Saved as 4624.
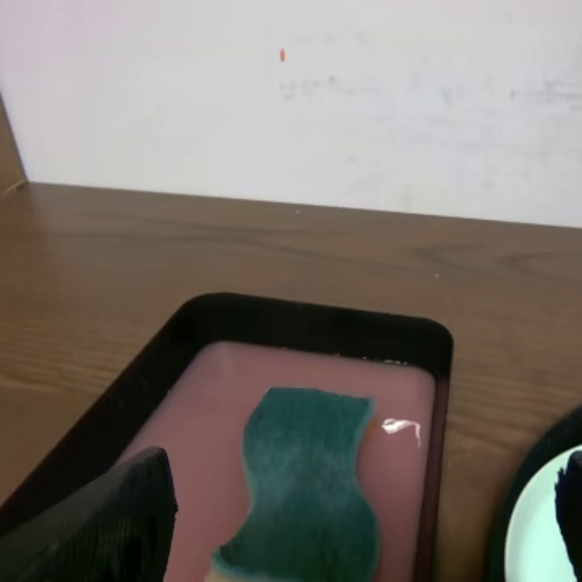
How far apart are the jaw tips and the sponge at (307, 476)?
The separation between the fingertips and the sponge at (307, 476) measures 6.9 inches.

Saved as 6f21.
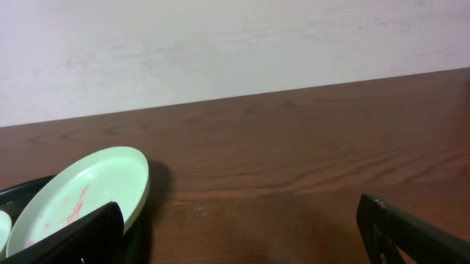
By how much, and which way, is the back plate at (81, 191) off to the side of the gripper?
The left-right offset of the back plate at (81, 191) with respect to the end effector is 8.8 inches left.

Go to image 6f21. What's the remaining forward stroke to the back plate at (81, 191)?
Measured along the approach axis, the fingertips are short of the back plate at (81, 191) by 8.1 inches.

